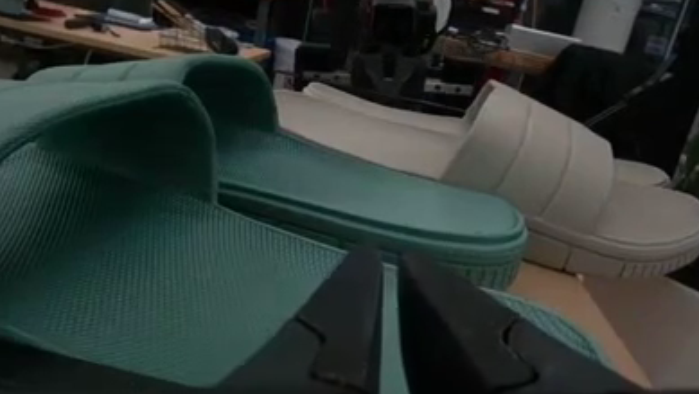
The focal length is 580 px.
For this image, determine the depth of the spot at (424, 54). 60 centimeters
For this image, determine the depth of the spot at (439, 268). 9 centimeters
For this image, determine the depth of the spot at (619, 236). 29 centimeters
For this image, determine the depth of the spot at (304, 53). 59 centimeters
